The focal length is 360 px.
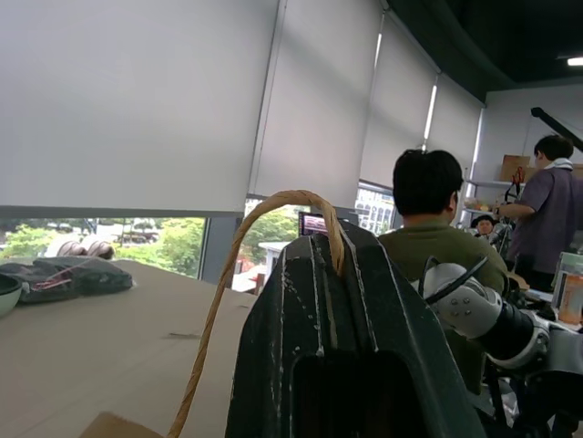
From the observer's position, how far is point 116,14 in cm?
102.1

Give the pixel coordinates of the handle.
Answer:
(273,206)

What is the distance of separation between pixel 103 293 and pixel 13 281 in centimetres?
14.8

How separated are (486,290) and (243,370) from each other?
0.36 m

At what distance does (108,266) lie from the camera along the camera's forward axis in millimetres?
695

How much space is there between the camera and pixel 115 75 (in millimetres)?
1038

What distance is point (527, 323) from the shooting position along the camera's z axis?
34.9 cm

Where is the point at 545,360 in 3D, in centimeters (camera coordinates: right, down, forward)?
(23.8, 13.0, 33.5)

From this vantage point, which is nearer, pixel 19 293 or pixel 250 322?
pixel 250 322

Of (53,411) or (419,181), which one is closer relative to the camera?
(53,411)

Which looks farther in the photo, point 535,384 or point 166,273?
point 166,273

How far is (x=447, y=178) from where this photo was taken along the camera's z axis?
938 mm

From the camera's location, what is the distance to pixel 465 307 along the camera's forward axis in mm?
349

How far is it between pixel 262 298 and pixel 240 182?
158.7 cm

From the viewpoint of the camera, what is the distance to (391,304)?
0.06 m

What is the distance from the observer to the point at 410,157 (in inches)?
38.05

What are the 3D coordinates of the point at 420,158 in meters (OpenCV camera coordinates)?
(0.343, -0.169, 0.955)

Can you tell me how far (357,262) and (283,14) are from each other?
74.58 inches
